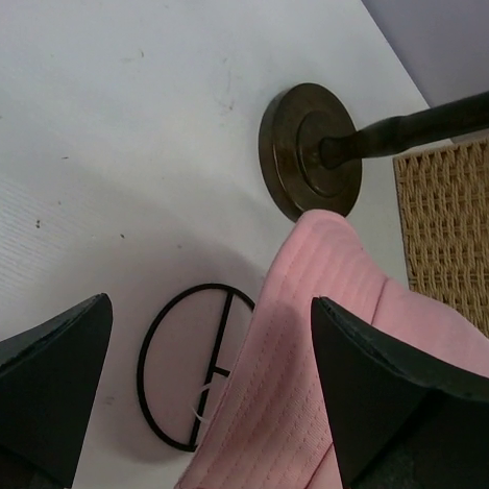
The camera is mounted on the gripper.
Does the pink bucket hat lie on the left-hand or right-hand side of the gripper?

right

